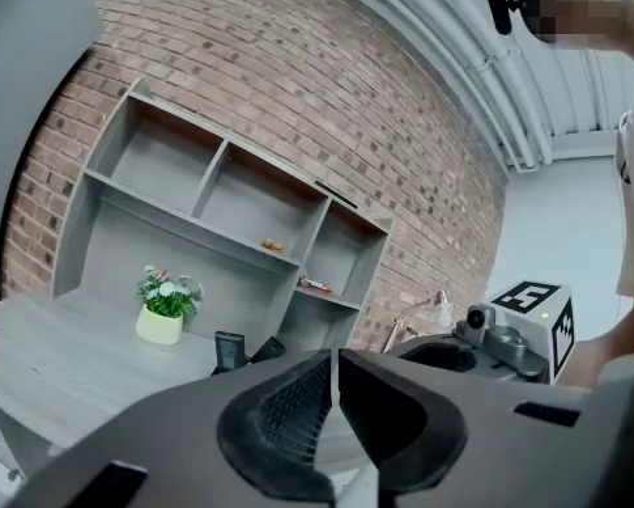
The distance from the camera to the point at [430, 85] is 86.6 cm.
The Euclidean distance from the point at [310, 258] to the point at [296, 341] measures 30.9 cm.
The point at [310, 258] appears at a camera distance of 68.5 cm.
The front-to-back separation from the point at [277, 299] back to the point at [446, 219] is 38.9 cm.
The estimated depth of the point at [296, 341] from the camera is 69.1 cm.
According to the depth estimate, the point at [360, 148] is 72.7 cm from the camera.
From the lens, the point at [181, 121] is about 38.9 cm away.
